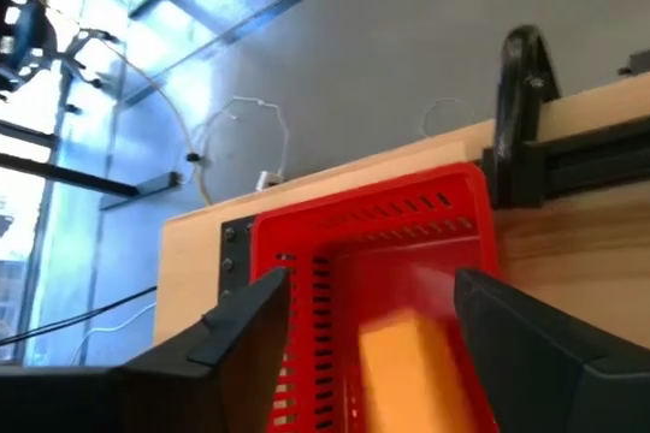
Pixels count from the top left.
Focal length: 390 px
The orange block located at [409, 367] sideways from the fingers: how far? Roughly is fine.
Right by 2 centimeters
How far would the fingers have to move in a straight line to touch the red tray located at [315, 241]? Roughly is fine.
10 centimeters
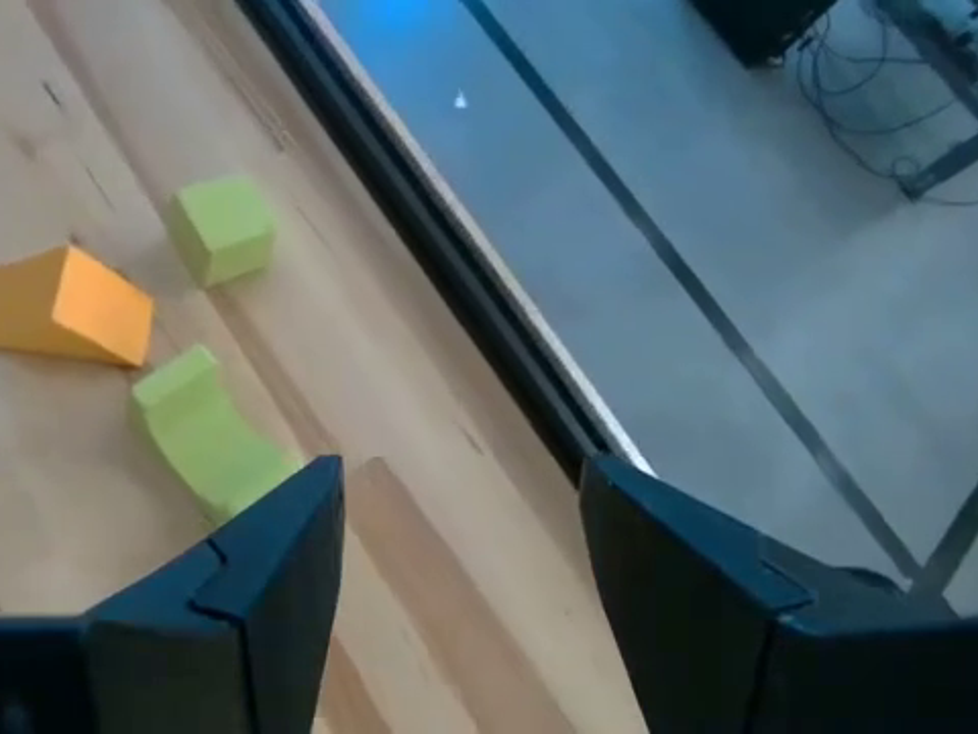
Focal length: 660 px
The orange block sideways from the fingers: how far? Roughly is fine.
Left by 13 centimeters
